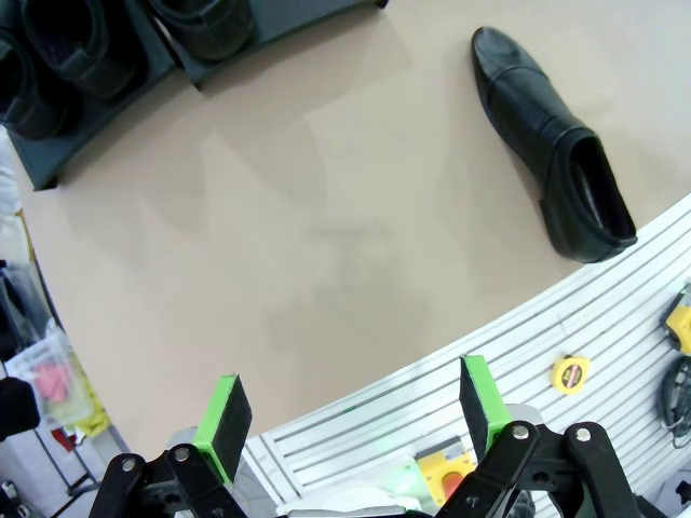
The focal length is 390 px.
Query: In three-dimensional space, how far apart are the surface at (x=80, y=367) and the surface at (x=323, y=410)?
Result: 1.100 m
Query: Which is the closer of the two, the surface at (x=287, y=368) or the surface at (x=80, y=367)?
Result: the surface at (x=287, y=368)
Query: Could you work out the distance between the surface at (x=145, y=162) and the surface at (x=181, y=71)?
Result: 0.113 m
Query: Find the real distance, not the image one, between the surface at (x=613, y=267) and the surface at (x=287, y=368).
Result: 0.519 m
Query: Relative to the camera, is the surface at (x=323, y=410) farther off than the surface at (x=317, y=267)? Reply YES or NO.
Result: YES
